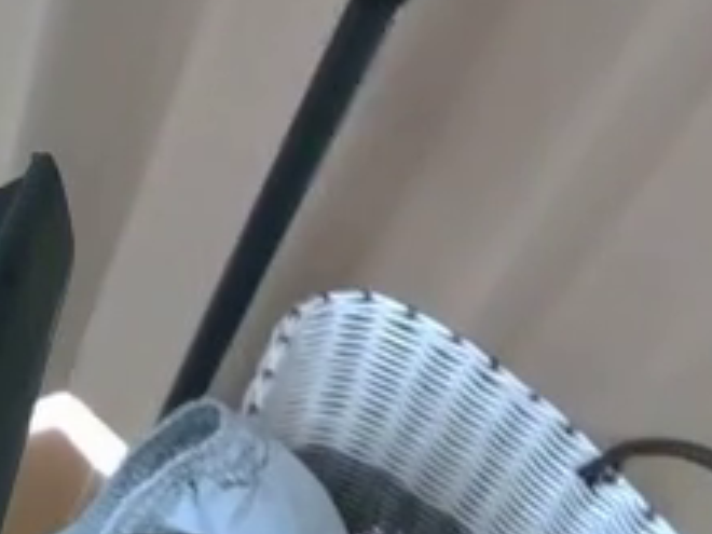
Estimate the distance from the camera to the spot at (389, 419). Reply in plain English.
The picture puts the spot at (389, 419) at a depth of 794 mm.
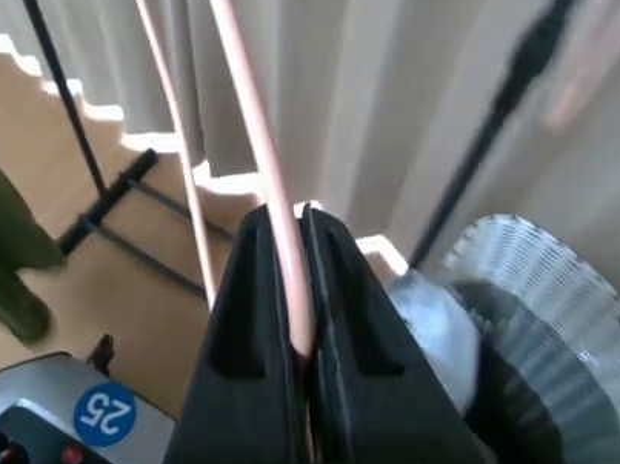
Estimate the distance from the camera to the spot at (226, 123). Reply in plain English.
The picture puts the spot at (226, 123) at a depth of 1120 mm.
